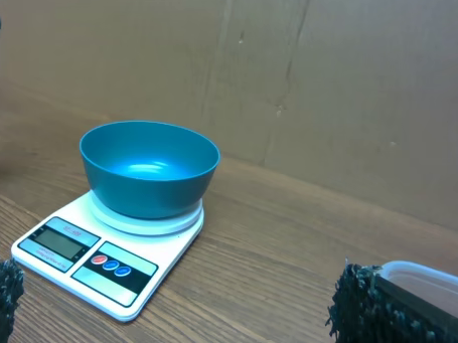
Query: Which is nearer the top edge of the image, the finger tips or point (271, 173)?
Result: point (271, 173)
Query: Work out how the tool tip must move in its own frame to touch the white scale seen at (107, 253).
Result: 7.8 centimeters left, 15.6 centimeters down, 19.3 centimeters forward
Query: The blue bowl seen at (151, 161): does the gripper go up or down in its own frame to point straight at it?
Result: down
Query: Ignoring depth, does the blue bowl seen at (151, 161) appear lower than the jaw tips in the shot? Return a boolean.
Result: false
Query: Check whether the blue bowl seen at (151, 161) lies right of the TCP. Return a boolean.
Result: false
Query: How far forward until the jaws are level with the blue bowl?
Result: approximately 35.7 centimeters
